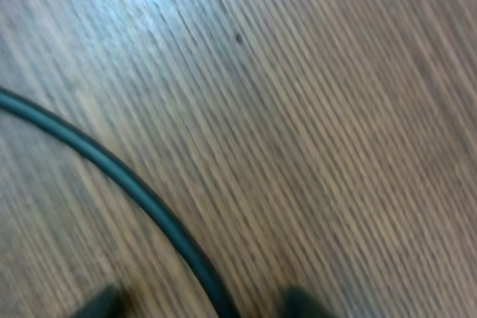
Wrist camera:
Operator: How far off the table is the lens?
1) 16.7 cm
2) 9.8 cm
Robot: 2
